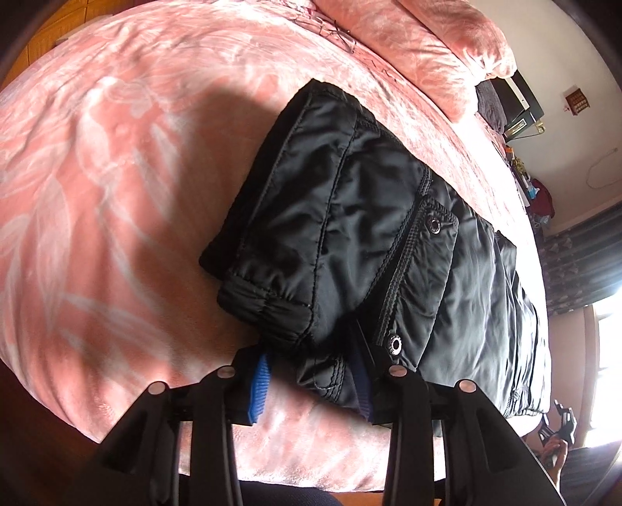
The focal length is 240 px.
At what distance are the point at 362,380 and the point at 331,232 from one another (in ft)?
0.219

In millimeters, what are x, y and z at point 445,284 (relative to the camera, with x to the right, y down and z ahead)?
(87, 13, 135)

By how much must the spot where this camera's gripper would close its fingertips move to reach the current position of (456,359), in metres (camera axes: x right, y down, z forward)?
(0.104, 0.033, 0.006)

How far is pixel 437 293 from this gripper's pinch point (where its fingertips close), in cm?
8.1

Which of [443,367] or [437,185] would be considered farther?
[437,185]

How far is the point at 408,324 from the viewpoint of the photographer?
0.120 metres

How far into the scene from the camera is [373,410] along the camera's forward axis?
65 millimetres

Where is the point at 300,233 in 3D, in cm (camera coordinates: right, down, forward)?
(-0.4, -1.3, 10.1)

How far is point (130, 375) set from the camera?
0.079 meters

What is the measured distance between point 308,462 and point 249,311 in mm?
97

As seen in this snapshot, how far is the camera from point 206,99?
13.7 centimetres

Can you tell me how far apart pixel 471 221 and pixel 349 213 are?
0.131 metres

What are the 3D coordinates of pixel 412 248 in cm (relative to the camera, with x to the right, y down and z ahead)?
(6.0, -0.9, 13.1)

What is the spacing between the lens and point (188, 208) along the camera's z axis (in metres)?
0.116

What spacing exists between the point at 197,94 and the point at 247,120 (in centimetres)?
5.0

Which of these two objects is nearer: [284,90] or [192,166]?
[192,166]

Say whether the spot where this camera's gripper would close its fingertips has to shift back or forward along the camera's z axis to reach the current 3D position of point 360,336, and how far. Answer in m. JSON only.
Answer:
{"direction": "back", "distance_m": 0.030}

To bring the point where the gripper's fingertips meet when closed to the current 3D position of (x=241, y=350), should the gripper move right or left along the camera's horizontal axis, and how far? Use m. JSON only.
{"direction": "left", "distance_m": 0.029}

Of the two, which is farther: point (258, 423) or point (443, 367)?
point (443, 367)

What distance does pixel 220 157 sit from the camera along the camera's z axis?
132mm

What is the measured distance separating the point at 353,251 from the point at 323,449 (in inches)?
4.53

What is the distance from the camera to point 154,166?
0.364 ft

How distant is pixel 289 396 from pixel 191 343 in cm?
5.8

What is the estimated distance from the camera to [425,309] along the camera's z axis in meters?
0.126

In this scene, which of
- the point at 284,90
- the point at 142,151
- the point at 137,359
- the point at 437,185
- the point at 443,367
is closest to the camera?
the point at 137,359

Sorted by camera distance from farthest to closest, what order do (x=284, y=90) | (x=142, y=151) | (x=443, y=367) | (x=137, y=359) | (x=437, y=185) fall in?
1. (x=284, y=90)
2. (x=437, y=185)
3. (x=443, y=367)
4. (x=142, y=151)
5. (x=137, y=359)

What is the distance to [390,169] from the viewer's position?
0.447 feet
